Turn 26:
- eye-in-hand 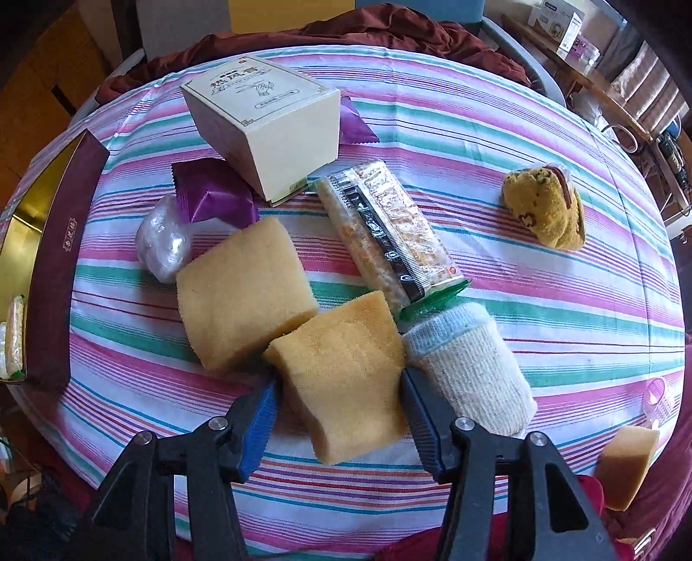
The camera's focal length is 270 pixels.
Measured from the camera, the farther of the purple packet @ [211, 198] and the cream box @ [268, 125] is the purple packet.
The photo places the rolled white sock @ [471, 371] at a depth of 10.1cm.
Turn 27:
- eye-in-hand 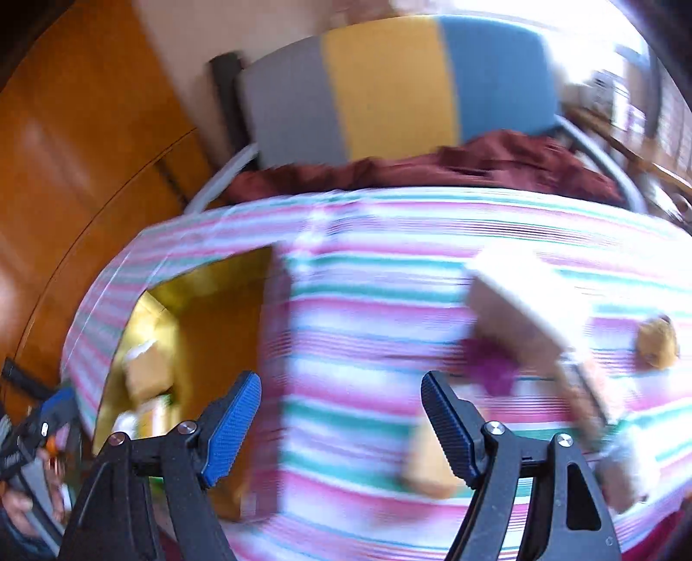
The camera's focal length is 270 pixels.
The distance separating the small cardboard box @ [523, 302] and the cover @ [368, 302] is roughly 16.1cm.
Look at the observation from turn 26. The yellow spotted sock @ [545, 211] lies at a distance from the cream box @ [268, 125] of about 17.1cm.
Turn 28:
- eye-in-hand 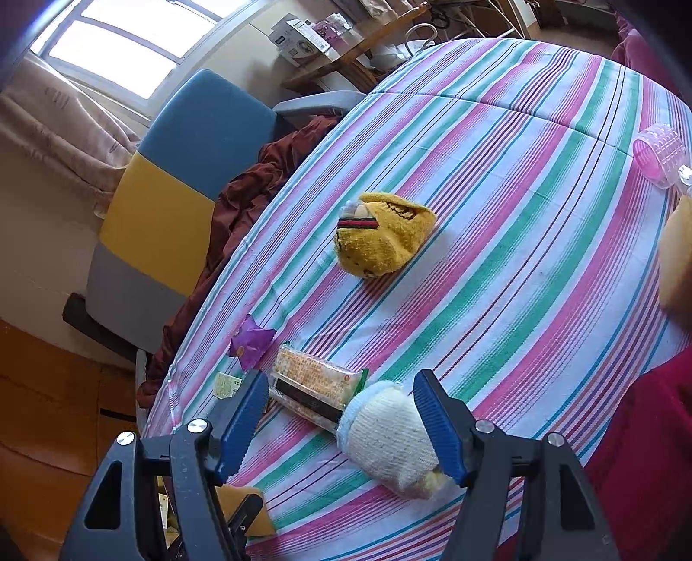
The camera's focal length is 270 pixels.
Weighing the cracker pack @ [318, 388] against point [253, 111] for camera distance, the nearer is the cracker pack @ [318, 388].
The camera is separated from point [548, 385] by 10.9cm.
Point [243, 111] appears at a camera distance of 67.5cm.
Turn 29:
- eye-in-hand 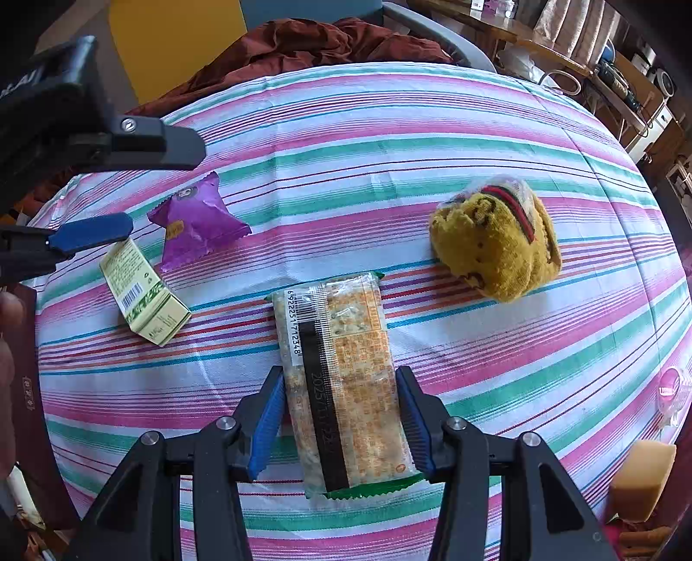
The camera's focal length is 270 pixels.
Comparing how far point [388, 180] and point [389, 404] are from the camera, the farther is point [388, 180].
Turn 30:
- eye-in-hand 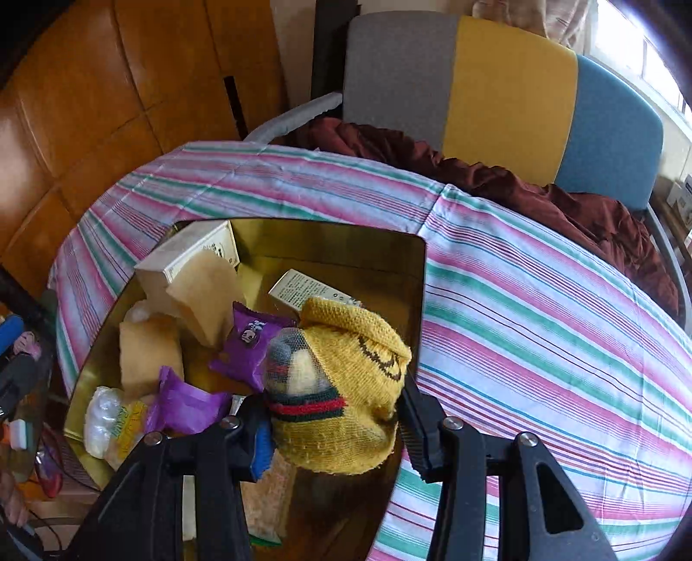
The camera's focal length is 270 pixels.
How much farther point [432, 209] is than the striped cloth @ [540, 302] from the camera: 7.7cm.
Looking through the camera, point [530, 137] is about 50.8cm away.
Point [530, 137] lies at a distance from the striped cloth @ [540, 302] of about 65.3cm.
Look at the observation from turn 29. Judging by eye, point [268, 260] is 14.8cm from the camera.
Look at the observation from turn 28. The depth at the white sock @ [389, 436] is 12.6cm.
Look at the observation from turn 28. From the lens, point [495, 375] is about 13.3cm away.
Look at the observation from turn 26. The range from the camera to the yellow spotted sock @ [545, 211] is 12.9cm.
